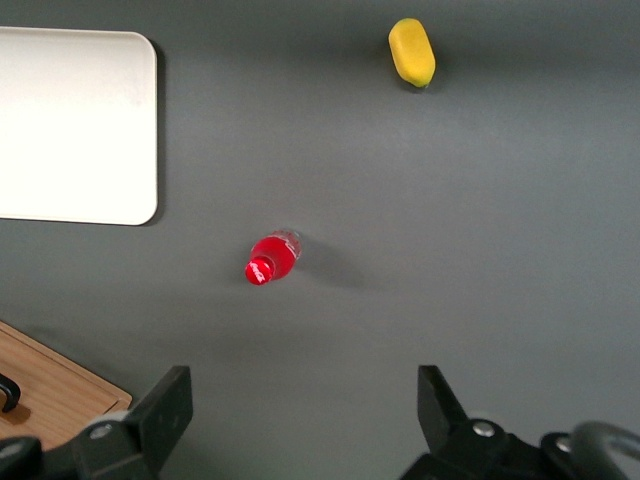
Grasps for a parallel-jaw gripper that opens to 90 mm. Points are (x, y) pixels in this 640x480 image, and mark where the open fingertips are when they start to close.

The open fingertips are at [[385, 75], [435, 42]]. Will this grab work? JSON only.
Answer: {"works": true}

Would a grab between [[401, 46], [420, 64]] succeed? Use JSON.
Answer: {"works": false, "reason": "too_narrow"}

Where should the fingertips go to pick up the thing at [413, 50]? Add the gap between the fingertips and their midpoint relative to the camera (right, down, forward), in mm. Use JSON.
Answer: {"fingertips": [[386, 66], [433, 48]], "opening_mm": 66, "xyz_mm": [114, -246, 516]}

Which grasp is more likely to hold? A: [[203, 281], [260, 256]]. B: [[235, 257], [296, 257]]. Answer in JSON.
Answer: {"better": "B", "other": "finger_hits_object"}

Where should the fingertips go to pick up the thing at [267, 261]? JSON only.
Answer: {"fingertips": [[250, 238], [289, 289]]}

